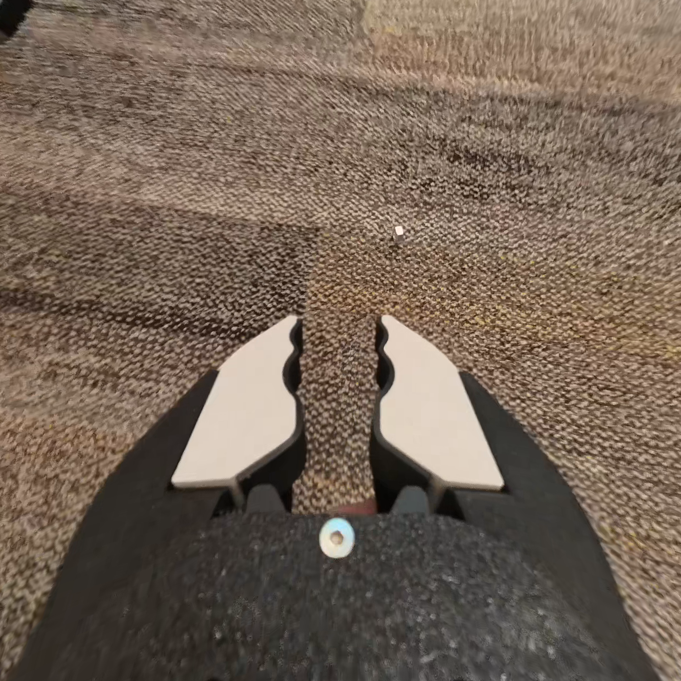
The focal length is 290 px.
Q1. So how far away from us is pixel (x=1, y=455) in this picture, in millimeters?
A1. 269 millimeters

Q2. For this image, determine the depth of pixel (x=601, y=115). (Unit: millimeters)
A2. 357 millimeters

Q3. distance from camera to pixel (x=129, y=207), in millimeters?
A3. 333 millimeters

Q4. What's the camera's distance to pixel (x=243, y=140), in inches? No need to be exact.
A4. 14 inches

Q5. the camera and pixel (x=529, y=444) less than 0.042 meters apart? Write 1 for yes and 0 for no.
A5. 0

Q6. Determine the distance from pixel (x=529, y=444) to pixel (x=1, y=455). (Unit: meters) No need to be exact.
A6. 0.42 meters

